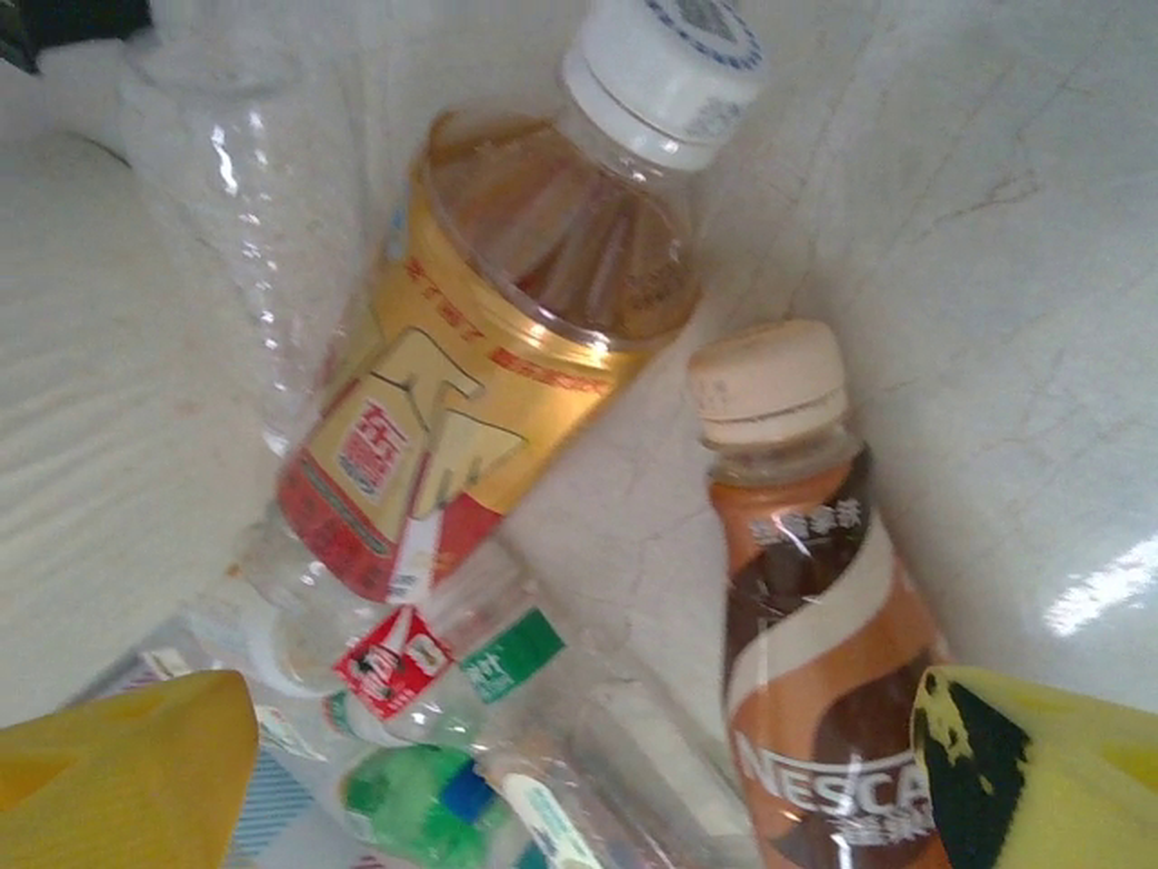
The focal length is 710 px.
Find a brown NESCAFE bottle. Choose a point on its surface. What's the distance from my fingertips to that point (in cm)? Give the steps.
Where the fingertips would meet: at (581, 705), depth ≈ 9.3 cm
Brown NESCAFE bottle: at (835, 638), depth ≈ 14.8 cm
Ahead = object depth − fingertip depth = 14.8 − 9.3 = 5.5 cm
Right of the fingertips ≈ 5.4 cm
Down from the fingertips ≈ 0.7 cm
Total distance = √(ahead² + right² + down²) = √(5.5² + 5.4² + 0.7²) = 7.7 cm
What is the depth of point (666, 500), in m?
0.215
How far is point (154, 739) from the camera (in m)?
0.073
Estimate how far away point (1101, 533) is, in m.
0.146
